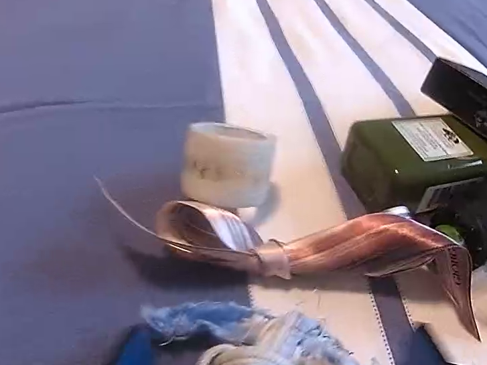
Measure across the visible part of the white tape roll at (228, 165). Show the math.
Physical span ≈ 3.3 cm
Edges: (183, 161), (272, 172)
Apparent span = √((272 − 183)² + (172 − 161)²) = 90 px
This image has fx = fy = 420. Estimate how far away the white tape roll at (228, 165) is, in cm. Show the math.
Distance from the camera = focal length × physical span ÷ apparent span = 420 × 3.3 ÷ 90 = 15.4 cm
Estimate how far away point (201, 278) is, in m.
0.141
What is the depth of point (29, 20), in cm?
30.9
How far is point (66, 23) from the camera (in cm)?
29.7
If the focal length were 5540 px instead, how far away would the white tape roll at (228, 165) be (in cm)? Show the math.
Distance from the camera = focal length × physical span ÷ apparent span = 5540 × 3.3 ÷ 90 = 203.1 cm
